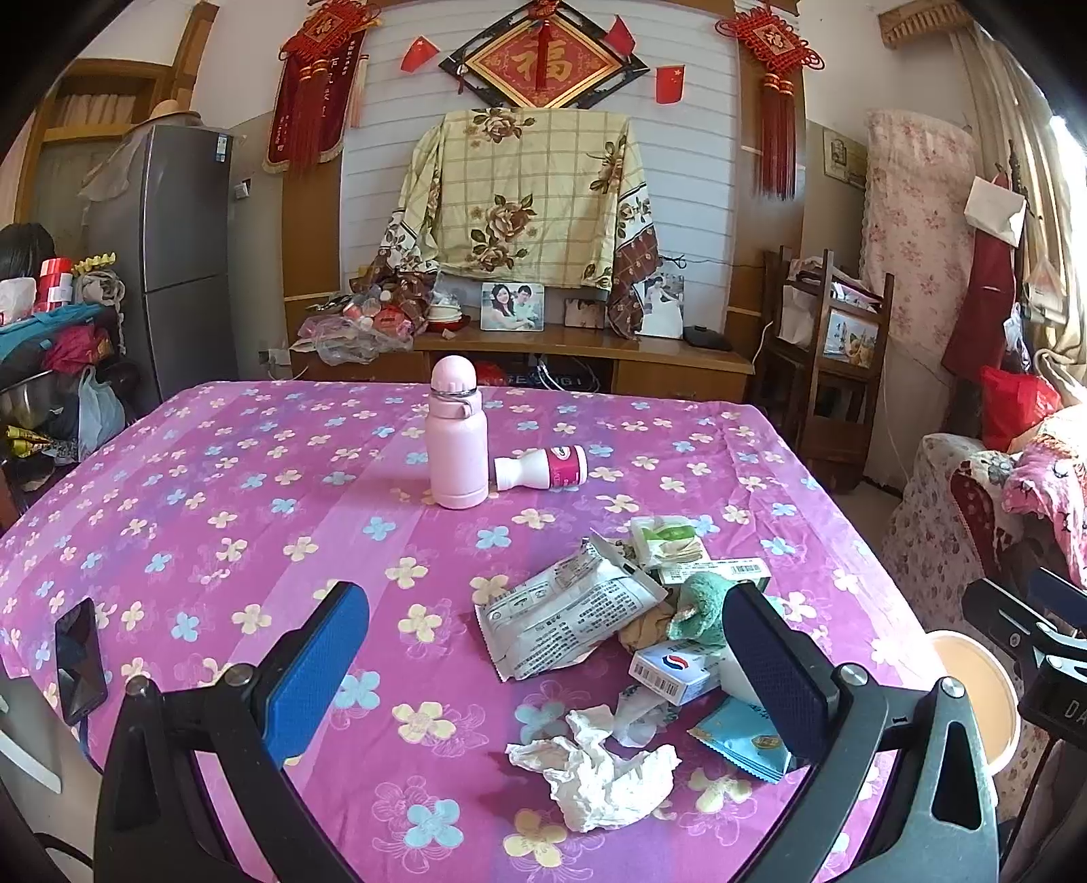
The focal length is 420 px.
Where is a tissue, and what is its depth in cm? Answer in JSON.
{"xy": [598, 789], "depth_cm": 18.0}
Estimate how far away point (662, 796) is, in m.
0.184
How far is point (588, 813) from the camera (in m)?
0.169
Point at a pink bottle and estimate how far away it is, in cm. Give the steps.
Location: (454, 421)
Edge pixels: (425, 433), (486, 431)
Span in pixels = sqrt((486 - 425)**2 + (433 - 431)**2) = 61 px
Real span ~ 6.6 cm
Depth = focal length * real span / span in pixels = 420 * 6.6 / 61 = 45.4 cm
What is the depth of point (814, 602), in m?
0.344
